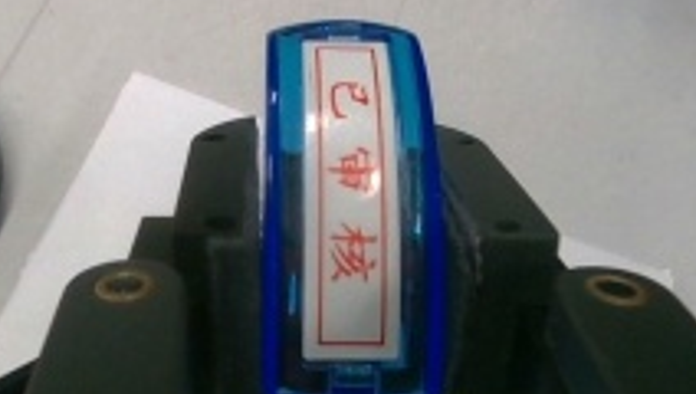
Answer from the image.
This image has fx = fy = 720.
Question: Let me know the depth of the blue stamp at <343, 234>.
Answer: Looks like 9.1 cm.

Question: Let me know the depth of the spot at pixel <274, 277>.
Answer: Looks like 9.1 cm.

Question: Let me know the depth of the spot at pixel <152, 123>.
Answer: Looks like 18.0 cm.

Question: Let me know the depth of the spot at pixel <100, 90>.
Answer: Looks like 18.2 cm.

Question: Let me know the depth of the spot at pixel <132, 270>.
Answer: Looks like 7.9 cm.

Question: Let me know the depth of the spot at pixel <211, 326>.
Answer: Looks like 8.6 cm.

